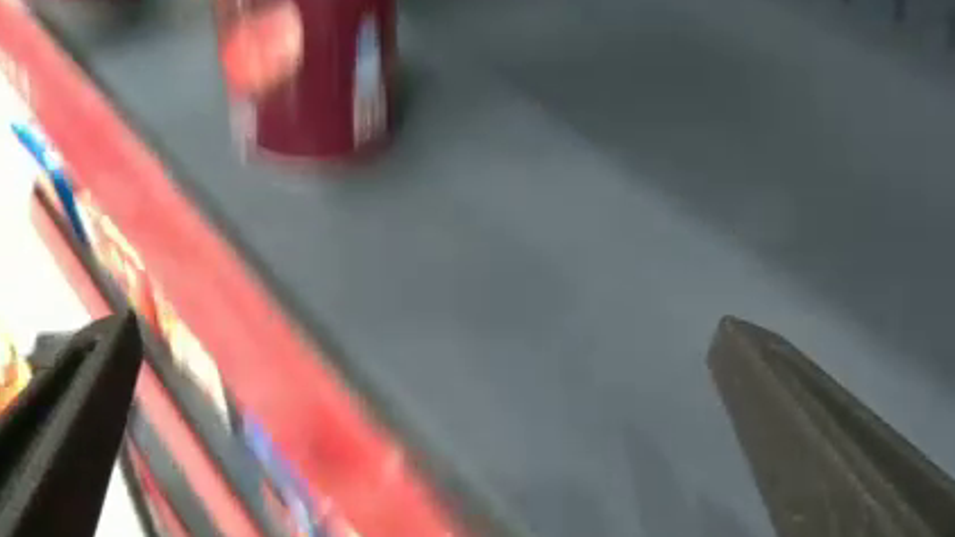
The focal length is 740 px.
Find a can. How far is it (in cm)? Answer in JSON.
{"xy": [302, 1], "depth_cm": 23.3}
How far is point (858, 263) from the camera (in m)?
0.25
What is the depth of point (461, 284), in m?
0.25
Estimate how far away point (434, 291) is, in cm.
24.7
